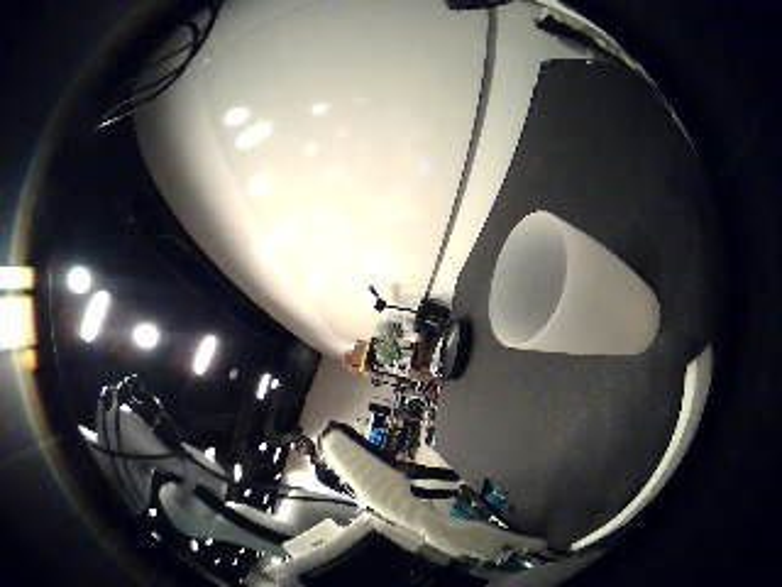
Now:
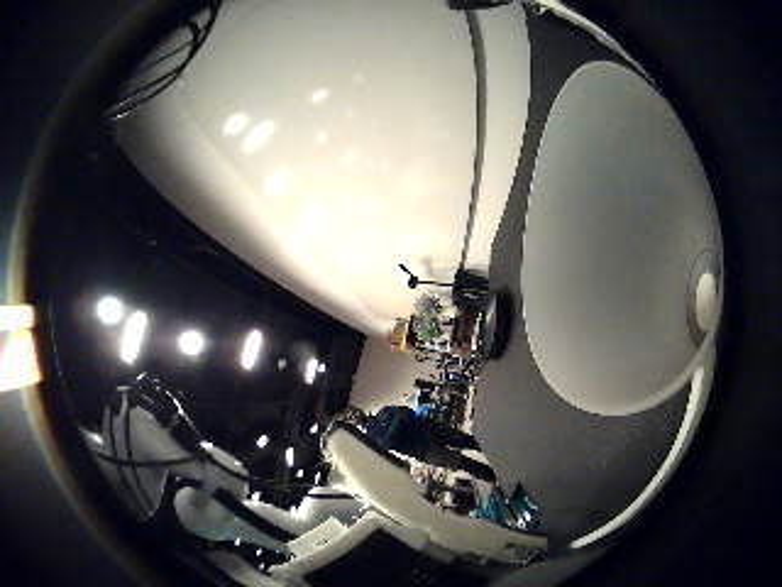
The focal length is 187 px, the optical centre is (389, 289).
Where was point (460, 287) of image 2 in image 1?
[423, 314]
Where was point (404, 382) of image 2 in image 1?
[358, 406]
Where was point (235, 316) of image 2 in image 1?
[192, 316]
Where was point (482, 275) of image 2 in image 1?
[445, 304]
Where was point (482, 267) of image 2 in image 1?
[446, 298]
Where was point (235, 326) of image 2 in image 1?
[191, 326]
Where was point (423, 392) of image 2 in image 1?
[377, 417]
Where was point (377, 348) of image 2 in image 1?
[333, 369]
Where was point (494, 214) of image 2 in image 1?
[463, 250]
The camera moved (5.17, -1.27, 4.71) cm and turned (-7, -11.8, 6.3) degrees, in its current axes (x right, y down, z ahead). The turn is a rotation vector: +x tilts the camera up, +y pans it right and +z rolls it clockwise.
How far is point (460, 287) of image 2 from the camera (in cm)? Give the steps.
Match in image 1: (423, 314)
Lens distortion: small
With the camera's turn undone = (423, 314) rotated by (7, 11.8, -6.3) degrees = (466, 286)
Parallax in x = 466 - 460 = 6 px, too small to triangulate
Estimated depth ~ 128.0 cm
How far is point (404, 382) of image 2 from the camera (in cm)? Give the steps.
Match in image 1: (358, 406)
Lens distortion: too large to triangulate
Estimated depth ~ 649.0 cm
